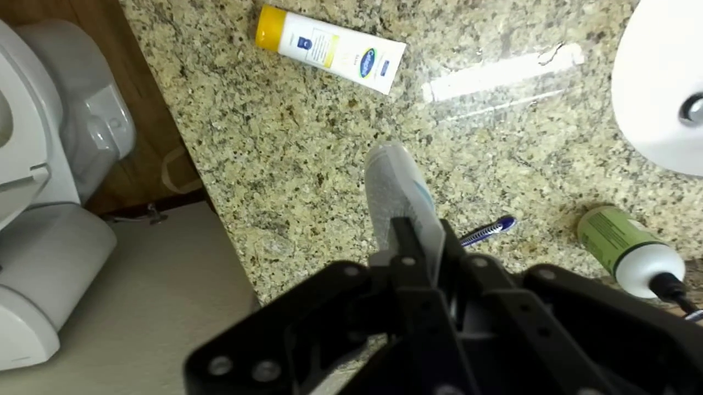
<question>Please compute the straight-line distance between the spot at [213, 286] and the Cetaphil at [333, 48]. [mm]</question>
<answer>660 mm</answer>
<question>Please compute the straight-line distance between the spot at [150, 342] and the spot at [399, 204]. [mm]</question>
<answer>790 mm</answer>
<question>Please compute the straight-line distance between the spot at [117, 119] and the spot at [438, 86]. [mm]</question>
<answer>1354 mm</answer>
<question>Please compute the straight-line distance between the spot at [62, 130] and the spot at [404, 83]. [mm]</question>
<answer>1051 mm</answer>
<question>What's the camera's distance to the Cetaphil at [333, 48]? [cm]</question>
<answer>44.6 cm</answer>
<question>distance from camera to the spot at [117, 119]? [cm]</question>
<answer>144.3 cm</answer>
